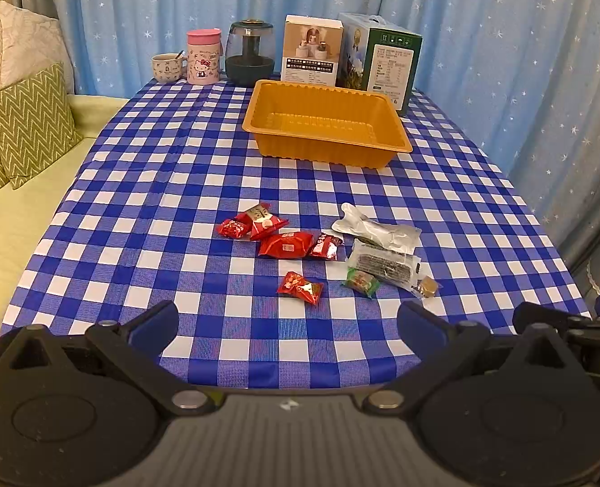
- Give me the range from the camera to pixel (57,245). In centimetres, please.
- ~36.3 cm
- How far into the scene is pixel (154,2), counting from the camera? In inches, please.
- ~34.1 in
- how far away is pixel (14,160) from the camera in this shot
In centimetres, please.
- ~85.7 cm
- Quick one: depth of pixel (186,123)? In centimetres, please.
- ~60.3 cm
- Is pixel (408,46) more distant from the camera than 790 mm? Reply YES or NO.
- NO
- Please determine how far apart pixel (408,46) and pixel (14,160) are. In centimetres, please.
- ~130.3 cm
